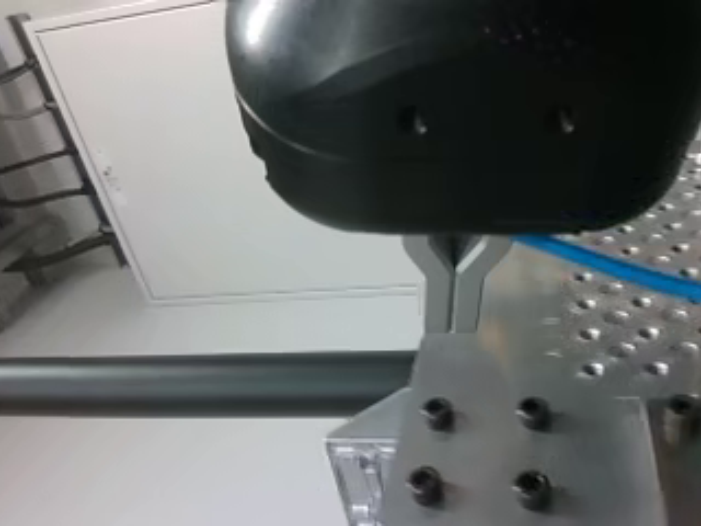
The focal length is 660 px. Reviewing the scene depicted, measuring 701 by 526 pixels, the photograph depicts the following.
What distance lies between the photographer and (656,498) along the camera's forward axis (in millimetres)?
167

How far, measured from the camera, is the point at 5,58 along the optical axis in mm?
1763

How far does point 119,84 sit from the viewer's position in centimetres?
145.7

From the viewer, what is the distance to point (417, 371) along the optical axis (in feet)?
0.778

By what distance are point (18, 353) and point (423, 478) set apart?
1735 mm

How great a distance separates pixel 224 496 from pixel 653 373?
1.049m

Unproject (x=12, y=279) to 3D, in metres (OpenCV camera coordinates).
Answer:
(-0.931, 0.047, 1.924)

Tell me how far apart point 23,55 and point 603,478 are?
1.893 m

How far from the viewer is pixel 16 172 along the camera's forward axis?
74.29 inches

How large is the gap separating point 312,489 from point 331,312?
0.528m

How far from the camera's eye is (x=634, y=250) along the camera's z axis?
280mm

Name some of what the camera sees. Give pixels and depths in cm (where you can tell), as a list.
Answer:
- fork clip (452,279)
- bolted metal plate (585,437): 19.2 cm

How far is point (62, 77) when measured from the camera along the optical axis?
4.876ft

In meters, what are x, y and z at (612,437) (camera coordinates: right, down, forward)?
(0.077, 0.051, 0.190)

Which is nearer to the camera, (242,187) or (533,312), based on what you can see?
(533,312)

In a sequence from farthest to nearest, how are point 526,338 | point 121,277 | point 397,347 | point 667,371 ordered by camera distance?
point 121,277 > point 397,347 > point 526,338 > point 667,371

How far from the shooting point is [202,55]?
4.512ft

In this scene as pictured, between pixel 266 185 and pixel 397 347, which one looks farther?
pixel 266 185
